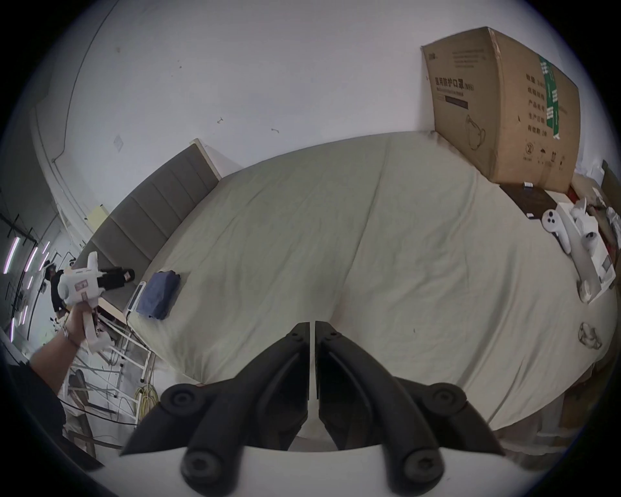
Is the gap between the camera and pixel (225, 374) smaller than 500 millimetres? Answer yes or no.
yes

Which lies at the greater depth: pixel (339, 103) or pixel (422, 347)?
pixel (339, 103)

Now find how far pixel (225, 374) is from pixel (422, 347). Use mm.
337 millimetres

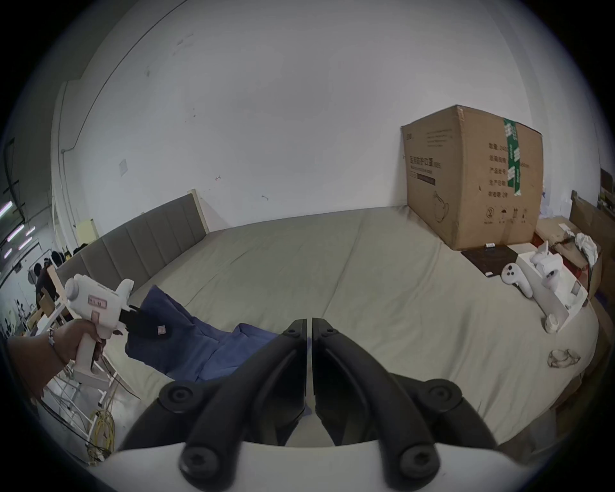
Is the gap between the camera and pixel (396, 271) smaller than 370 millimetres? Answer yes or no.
no

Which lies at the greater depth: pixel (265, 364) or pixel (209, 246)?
pixel (209, 246)

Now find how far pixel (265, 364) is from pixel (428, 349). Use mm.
350 millimetres

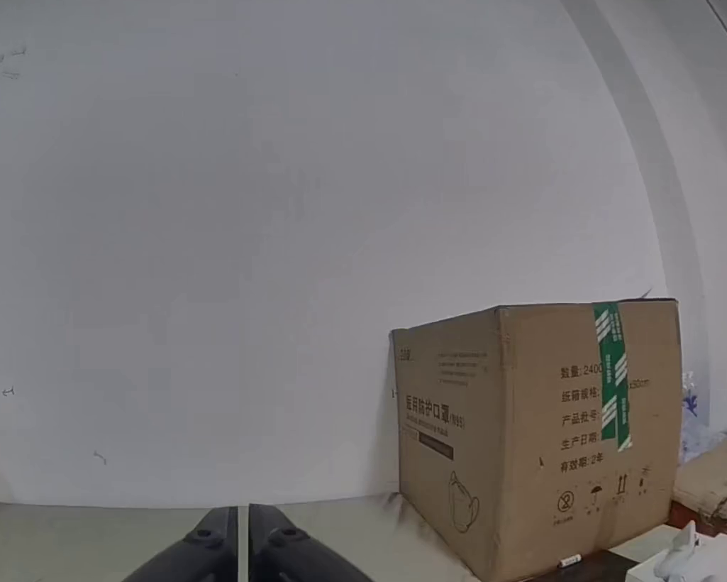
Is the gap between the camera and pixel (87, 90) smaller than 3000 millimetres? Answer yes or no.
yes

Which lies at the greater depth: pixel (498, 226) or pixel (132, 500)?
pixel (498, 226)

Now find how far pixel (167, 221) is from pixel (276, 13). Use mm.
1002 millimetres

